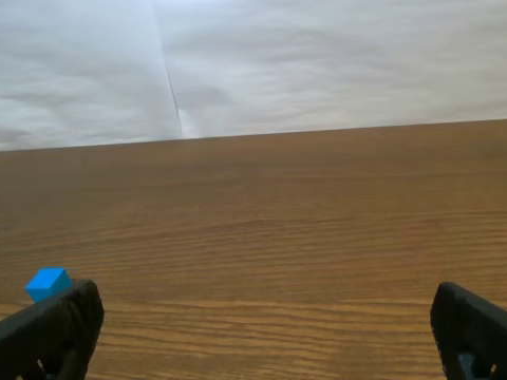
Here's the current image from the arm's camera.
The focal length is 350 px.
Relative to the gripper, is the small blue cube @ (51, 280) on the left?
yes
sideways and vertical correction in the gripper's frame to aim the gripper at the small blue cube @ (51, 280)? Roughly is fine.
It's 8 in to the left and 6 in down.
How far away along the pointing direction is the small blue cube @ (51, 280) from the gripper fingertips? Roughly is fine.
The small blue cube @ (51, 280): 7 in.
